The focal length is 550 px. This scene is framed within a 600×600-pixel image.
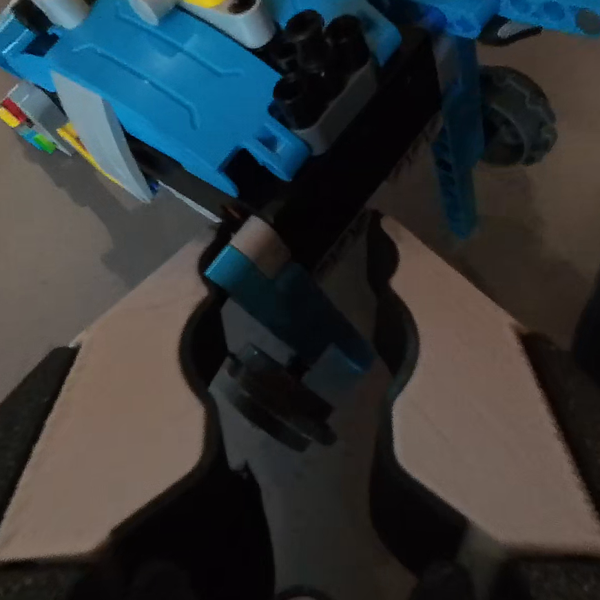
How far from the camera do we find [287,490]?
17.0 centimetres

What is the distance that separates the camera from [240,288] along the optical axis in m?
0.11

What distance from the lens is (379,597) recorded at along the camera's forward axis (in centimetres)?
15.9

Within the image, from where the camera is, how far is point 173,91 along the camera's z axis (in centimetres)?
10.8

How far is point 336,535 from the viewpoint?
0.17 m

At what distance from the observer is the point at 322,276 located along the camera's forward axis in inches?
5.32
